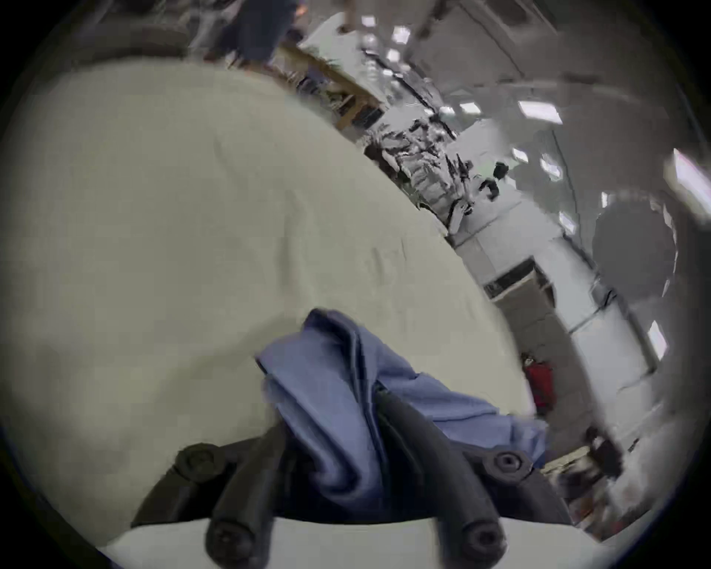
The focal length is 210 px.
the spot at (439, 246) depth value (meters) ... 0.797
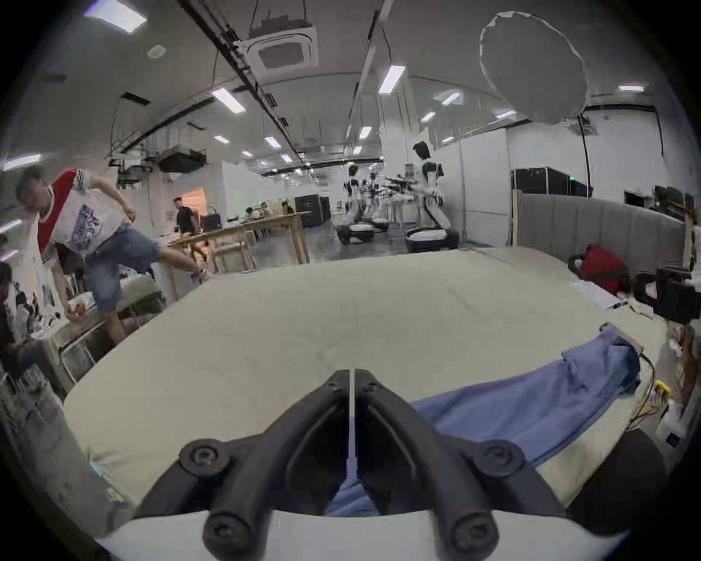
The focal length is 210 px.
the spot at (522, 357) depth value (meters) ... 0.293
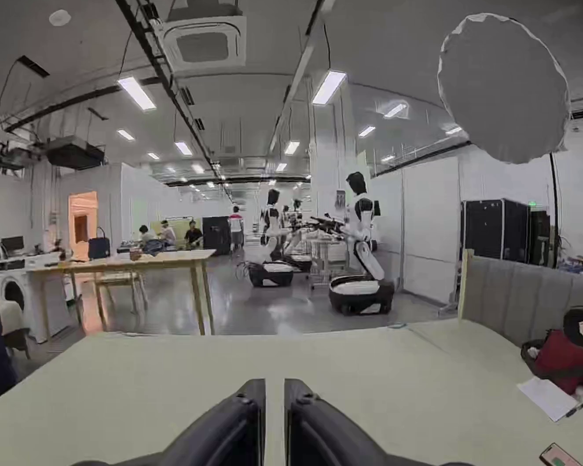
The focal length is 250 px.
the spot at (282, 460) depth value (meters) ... 0.362
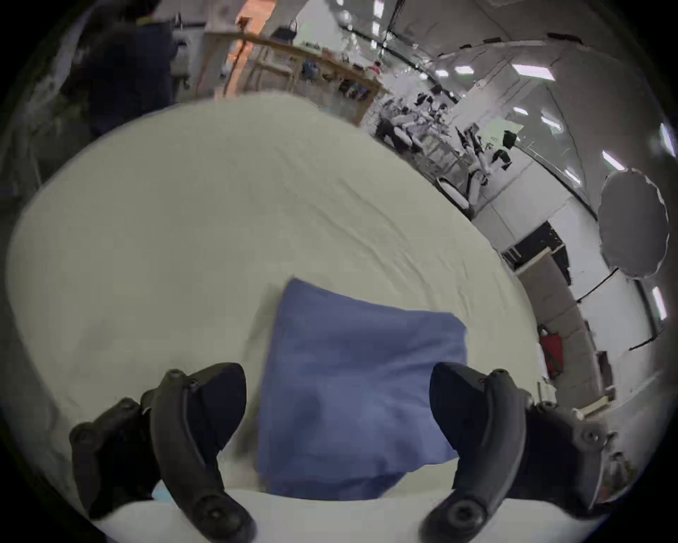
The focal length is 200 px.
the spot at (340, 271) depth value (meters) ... 0.281
